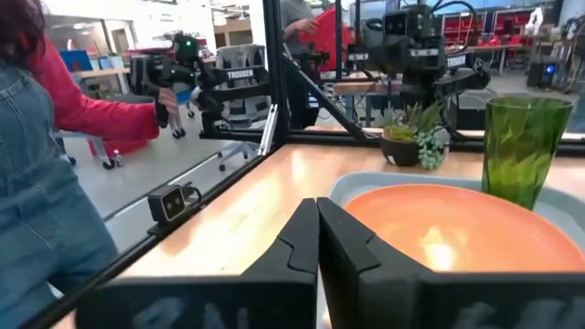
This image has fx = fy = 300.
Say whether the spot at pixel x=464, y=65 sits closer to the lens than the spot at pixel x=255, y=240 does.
No.
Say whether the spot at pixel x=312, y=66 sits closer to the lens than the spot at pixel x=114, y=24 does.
Yes.
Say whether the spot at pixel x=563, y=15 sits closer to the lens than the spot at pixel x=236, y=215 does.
No.
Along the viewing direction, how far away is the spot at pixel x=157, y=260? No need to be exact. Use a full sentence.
The estimated depth of the spot at pixel x=157, y=260 from the camera is 391 mm.
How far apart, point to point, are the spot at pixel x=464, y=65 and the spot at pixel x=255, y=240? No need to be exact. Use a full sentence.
The straight-line distance between the spot at pixel x=464, y=65 and the spot at pixel x=255, y=240 is 690 mm.
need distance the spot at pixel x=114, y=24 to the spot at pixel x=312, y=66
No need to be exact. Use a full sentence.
A string stretched from the spot at pixel x=114, y=24 to the spot at pixel x=312, y=66 would measure 3614 mm.
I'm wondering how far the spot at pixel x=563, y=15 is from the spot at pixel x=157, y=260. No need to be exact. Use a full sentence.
Taking depth into account, the spot at pixel x=157, y=260 and the spot at pixel x=563, y=15 are 5953 mm apart.
